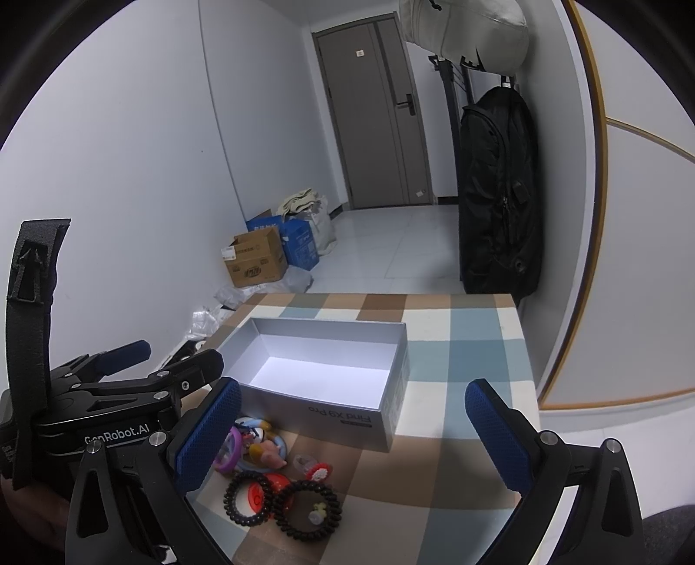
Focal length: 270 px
Estimate depth: point (211,108). Give it in metres. Leave out the unit. Answer: 0.98
Please report the distance between the lens and point (451,428). Give it in metres. Leave out the unit. Answer: 0.20
the depth at point (376,168), in metres? Leave out the unit. Answer: 2.32
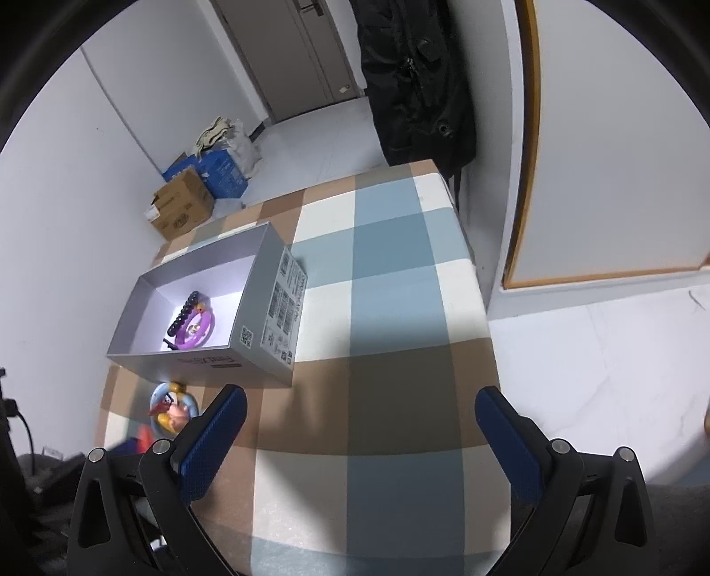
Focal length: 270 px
Estimate depth: point (577,233). Give it in metres. Leave out the unit. Answer: 0.34
Please report the distance between the lens and point (528,231). Give it in metres. Leave out the unit. Answer: 0.36
the depth at point (341,249), in metres? Leave out the unit. Answer: 0.23
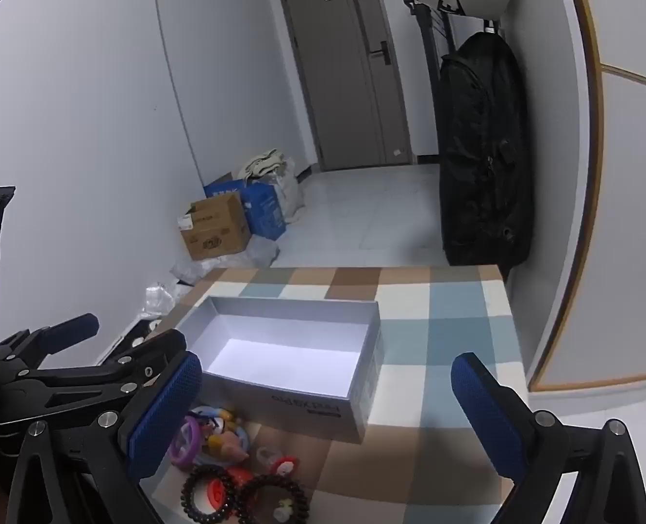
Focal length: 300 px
Estimate depth: point (287,151). Give it in metres. Leave out the unit. Answer: 2.26
Please report the distance between the lens and point (74,225). Give it in metres. Leave out the unit. Answer: 0.77
the depth at point (262,474), in metres? Leave out the unit. Answer: 0.16
